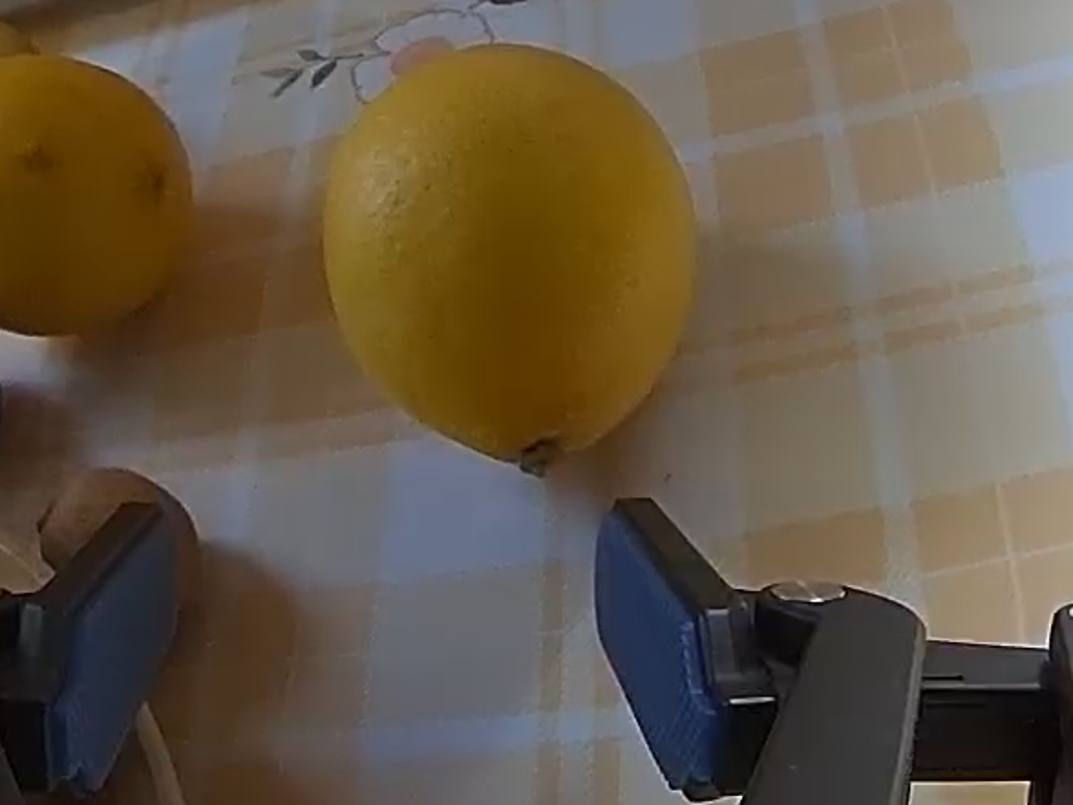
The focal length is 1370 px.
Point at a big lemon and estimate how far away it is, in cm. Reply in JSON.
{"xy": [512, 246], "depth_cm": 17.7}
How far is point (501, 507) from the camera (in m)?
0.205
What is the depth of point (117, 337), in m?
0.266
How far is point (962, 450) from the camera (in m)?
0.179
